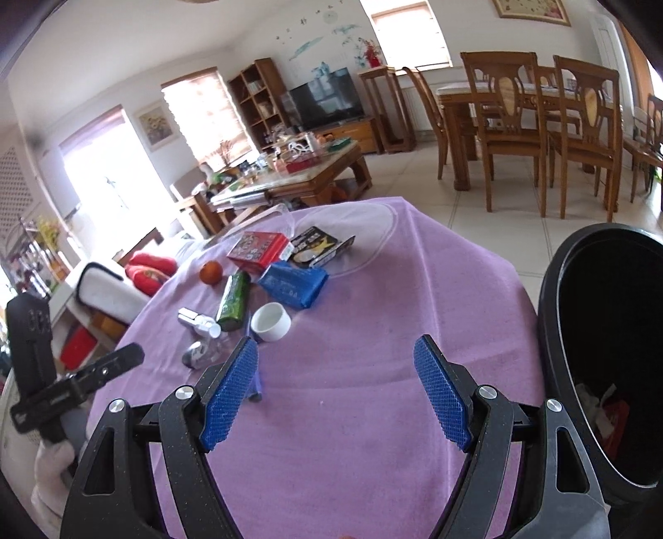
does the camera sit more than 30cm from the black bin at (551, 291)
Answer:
no
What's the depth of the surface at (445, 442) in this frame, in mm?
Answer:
Maybe 115mm.
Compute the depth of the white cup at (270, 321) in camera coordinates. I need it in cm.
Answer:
Close to 25cm.
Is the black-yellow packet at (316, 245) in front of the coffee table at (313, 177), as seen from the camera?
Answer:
yes
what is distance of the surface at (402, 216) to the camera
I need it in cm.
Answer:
29cm, roughly.
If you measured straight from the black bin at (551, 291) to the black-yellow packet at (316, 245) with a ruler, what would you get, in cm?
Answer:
About 26cm, straight-line.
